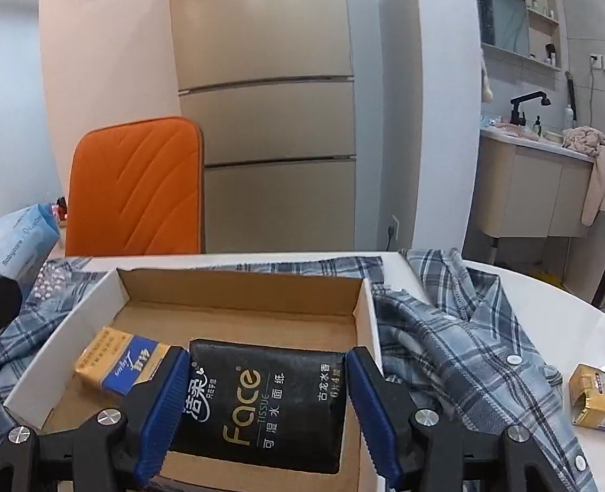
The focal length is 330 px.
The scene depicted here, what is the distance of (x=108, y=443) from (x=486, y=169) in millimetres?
1408

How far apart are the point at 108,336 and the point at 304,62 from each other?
88.0cm

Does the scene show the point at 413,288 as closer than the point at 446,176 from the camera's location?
Yes

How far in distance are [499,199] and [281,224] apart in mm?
881

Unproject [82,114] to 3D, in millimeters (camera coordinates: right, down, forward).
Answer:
(-1079, -689, 1280)

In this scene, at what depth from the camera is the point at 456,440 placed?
0.065 metres

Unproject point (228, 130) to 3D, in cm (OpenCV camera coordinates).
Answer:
(-21.6, -34.8, 92.3)

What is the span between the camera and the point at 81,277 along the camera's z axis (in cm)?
34.3

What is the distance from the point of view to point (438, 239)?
3.946 ft

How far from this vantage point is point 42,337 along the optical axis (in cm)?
23.9

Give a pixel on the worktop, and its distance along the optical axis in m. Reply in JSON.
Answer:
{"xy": [535, 313], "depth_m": 0.285}

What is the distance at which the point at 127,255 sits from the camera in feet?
1.640

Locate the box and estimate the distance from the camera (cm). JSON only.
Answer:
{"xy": [367, 313], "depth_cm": 23.5}

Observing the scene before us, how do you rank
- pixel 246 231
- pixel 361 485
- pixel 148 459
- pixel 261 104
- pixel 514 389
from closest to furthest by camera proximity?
pixel 148 459
pixel 361 485
pixel 514 389
pixel 261 104
pixel 246 231

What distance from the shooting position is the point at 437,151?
1.050m

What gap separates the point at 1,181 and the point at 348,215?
2892 mm

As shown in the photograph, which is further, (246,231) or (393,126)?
(393,126)

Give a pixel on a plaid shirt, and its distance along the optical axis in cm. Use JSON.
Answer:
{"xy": [455, 334], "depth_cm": 21.9}

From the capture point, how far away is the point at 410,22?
0.924m

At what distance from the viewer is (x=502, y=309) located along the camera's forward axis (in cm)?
27.4
